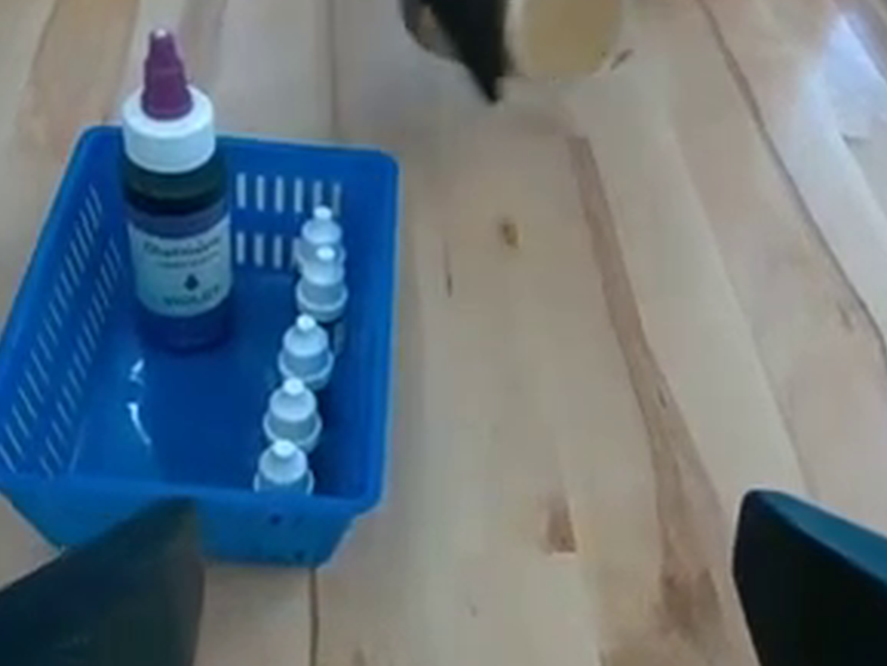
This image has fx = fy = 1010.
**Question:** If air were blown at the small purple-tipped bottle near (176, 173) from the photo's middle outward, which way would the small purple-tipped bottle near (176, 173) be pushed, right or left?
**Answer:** Left

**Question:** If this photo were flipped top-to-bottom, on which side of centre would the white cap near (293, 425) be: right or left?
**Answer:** Left

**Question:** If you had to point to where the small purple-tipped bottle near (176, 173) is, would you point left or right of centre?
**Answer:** Left

